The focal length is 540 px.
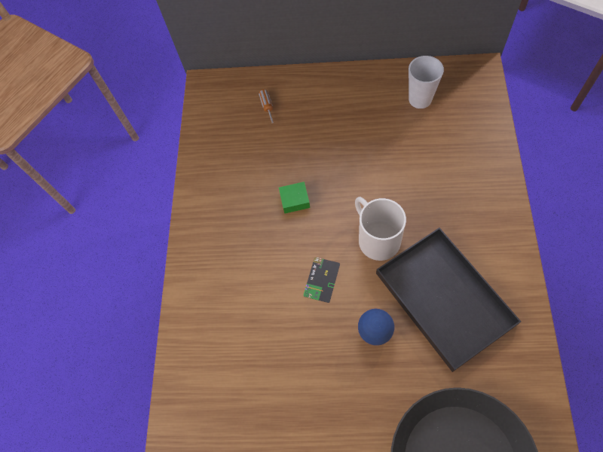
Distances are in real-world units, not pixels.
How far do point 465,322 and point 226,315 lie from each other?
456 millimetres

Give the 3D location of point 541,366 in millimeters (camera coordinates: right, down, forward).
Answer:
(432, 253, 975)

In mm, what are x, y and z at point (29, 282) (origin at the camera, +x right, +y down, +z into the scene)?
(-985, 206, 1963)

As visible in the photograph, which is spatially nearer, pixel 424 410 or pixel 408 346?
pixel 424 410

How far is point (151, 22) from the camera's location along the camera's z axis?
2453 mm

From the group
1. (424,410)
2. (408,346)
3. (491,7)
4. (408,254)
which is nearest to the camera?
(424,410)

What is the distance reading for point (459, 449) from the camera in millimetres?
926

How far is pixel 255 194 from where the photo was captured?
116.7cm

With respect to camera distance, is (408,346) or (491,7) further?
(491,7)

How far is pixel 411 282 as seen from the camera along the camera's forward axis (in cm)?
105.5

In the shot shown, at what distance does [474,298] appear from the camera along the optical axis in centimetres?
103.3

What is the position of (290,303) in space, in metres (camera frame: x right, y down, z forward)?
(-0.021, 0.151, 1.061)

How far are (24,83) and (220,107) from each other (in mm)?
873

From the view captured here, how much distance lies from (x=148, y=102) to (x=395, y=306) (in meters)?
1.62

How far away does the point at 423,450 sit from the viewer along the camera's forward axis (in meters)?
0.93

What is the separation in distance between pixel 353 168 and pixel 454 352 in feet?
1.43

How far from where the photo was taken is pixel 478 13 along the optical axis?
3.875 ft

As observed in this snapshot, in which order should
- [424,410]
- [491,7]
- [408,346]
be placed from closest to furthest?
[424,410] < [408,346] < [491,7]

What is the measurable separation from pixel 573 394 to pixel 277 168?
119.4cm

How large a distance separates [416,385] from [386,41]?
76.8 centimetres

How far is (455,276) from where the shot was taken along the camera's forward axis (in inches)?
41.47

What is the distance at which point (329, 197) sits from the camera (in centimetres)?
115.0
